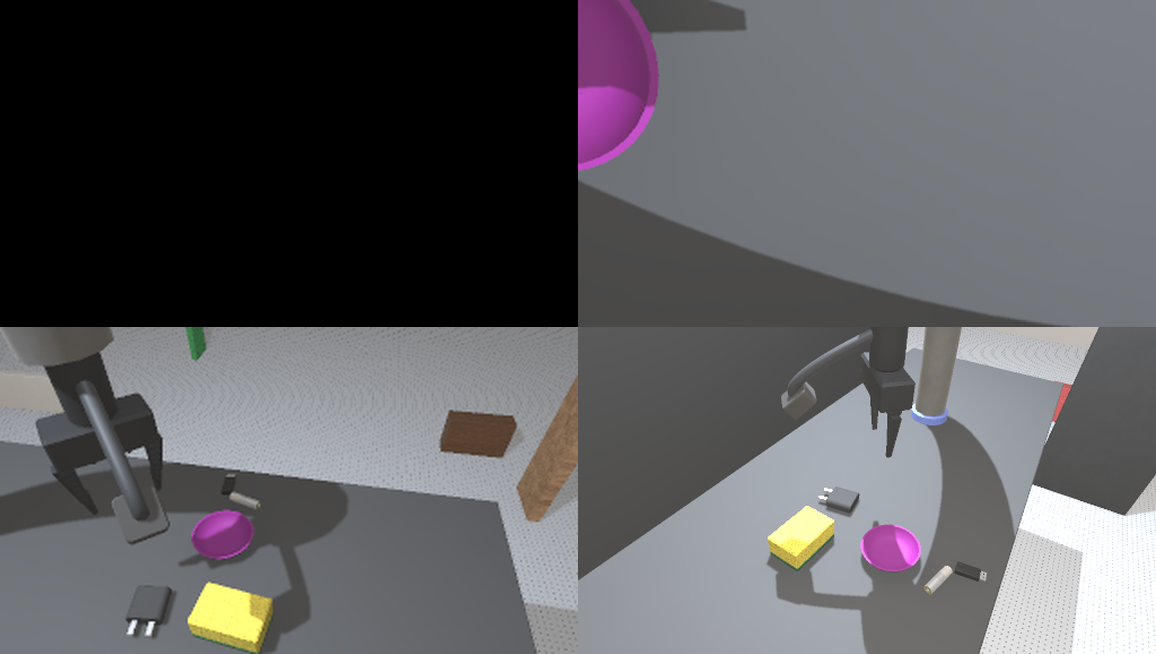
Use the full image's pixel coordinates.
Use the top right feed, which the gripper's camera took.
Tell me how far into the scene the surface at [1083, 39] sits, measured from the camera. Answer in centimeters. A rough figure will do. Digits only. 24
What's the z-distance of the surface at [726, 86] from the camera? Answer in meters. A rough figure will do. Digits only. 0.24
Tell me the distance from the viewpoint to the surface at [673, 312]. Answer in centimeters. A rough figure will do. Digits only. 31
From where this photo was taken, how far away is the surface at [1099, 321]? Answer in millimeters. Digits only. 347
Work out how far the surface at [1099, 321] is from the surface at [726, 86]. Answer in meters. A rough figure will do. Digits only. 0.24
